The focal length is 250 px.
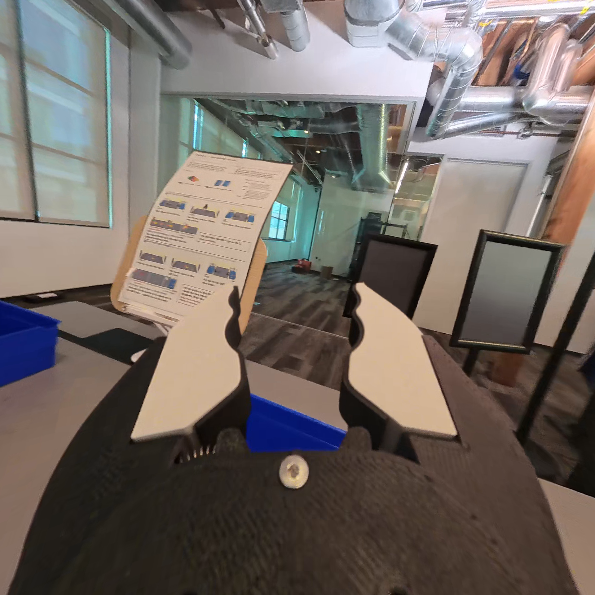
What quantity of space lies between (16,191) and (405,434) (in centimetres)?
356.6

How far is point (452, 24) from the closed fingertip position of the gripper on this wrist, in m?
3.14

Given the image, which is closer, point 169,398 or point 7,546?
point 169,398

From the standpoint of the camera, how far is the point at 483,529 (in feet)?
0.14

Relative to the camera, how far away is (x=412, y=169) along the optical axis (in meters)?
3.87

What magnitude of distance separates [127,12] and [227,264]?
3246 mm

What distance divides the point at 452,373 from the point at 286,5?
2964 mm

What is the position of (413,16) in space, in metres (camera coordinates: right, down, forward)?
(0.899, -2.170, 1.929)

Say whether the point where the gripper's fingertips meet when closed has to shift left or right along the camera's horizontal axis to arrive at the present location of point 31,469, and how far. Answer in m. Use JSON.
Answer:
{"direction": "left", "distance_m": 0.351}

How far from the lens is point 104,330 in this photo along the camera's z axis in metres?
0.71

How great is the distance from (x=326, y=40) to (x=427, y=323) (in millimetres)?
3655

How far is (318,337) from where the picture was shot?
2823 mm

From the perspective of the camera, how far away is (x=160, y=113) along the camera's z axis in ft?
9.86

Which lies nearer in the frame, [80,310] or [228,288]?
[228,288]

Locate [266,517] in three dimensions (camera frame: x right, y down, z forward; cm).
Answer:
(-0.5, 3.9, 4.4)

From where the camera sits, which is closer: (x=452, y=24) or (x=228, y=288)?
(x=228, y=288)

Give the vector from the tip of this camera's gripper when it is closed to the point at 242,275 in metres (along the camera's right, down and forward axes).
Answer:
(-0.110, -0.039, 0.364)

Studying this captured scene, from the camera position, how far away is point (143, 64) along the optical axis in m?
2.80

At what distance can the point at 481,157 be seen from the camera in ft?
10.54

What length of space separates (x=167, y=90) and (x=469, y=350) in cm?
389.8

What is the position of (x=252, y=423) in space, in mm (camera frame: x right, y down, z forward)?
(-71, 199, 395)

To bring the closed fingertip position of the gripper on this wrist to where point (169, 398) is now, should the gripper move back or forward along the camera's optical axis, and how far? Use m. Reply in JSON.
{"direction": "back", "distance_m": 0.076}

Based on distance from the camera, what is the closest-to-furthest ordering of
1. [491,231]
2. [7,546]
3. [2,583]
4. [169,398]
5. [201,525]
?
[201,525], [169,398], [2,583], [7,546], [491,231]

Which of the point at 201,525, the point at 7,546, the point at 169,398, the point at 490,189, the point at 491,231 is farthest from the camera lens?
the point at 490,189

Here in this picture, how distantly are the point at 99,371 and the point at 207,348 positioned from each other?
61.6 centimetres

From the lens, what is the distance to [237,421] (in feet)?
0.25

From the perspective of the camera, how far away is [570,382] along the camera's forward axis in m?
2.79
